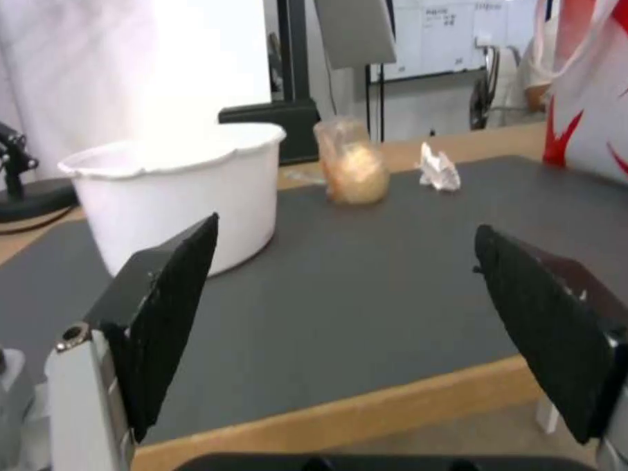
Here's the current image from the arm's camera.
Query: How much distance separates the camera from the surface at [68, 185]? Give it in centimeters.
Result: 60.7 cm
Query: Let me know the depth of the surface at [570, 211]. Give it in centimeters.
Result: 38.3 cm
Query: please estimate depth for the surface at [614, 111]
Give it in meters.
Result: 0.404 m
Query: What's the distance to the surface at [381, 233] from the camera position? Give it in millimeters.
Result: 384 mm
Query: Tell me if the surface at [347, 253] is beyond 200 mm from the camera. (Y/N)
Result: Y
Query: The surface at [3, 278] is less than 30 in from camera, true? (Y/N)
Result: Y
